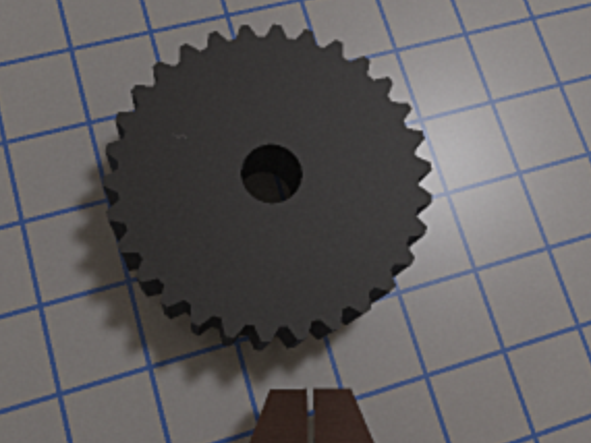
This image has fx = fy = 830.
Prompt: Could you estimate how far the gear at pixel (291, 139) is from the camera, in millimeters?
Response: That's 124 mm.

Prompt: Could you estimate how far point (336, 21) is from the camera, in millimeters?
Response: That's 146 mm.

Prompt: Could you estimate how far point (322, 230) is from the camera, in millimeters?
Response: That's 121 mm.

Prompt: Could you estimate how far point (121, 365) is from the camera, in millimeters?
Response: That's 128 mm.

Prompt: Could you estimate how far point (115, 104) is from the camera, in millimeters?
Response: That's 137 mm.

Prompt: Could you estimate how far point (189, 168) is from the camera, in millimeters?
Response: That's 121 mm.

